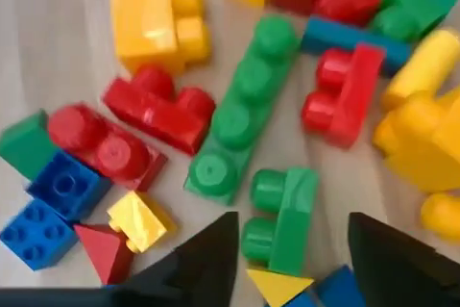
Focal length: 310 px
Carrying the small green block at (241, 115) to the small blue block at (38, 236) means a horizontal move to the left in the frame.
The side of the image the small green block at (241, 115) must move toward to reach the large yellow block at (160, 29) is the left.
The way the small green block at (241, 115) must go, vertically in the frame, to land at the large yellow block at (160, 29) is up.
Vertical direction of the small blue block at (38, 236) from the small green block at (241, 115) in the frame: down
